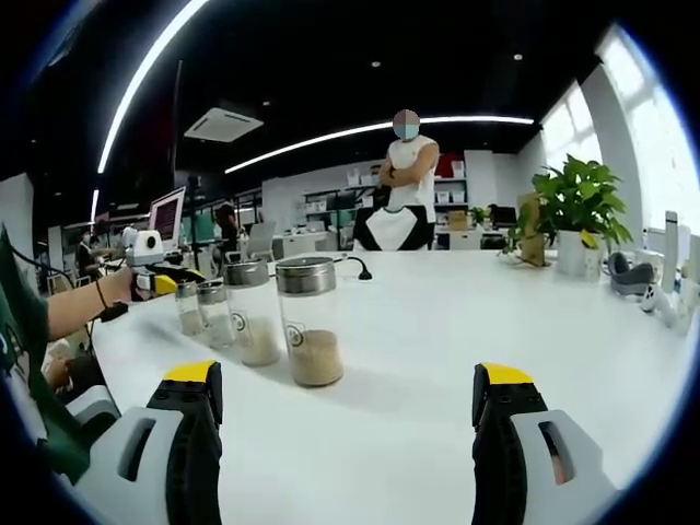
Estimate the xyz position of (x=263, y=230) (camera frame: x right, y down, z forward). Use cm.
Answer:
(-100.6, -38.2, 261.8)

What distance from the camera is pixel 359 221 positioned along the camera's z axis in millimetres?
1475

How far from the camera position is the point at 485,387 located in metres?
0.076

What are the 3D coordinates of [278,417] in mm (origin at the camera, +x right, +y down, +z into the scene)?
(-59, 134, 160)

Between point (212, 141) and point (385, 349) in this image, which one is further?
point (212, 141)

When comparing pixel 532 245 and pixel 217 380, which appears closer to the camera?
pixel 217 380

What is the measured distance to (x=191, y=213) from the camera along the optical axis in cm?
161.9

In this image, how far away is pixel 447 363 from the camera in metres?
0.220

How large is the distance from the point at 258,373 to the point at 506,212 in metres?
3.540

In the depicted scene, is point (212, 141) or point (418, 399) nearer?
point (418, 399)

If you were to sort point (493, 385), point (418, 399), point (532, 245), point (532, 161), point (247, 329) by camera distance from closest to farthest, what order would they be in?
1. point (493, 385)
2. point (418, 399)
3. point (247, 329)
4. point (532, 245)
5. point (532, 161)

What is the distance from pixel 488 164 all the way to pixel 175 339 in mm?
5752

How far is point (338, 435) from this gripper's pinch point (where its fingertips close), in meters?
0.081

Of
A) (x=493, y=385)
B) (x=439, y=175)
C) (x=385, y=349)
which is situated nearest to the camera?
(x=493, y=385)

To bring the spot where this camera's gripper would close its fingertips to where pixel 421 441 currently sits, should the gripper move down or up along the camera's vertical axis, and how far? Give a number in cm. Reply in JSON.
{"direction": "down", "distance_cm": 7.6}

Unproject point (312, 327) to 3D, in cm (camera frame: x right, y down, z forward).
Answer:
(-3.1, 5.8, 19.6)

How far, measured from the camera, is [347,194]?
421.1 cm

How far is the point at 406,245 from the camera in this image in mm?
1336

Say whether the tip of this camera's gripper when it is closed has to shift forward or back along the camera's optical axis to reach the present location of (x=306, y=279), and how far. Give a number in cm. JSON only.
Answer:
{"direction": "forward", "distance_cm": 6.2}

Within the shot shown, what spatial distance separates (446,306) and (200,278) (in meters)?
0.442

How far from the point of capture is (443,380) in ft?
0.640

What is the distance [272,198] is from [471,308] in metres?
6.128

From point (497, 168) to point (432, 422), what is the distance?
568.8 cm

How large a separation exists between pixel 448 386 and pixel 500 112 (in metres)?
4.510

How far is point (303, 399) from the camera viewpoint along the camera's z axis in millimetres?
185

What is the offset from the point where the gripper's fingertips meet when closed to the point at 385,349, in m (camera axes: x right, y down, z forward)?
(0.037, 0.054, 0.143)

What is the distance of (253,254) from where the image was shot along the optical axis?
264.4 cm
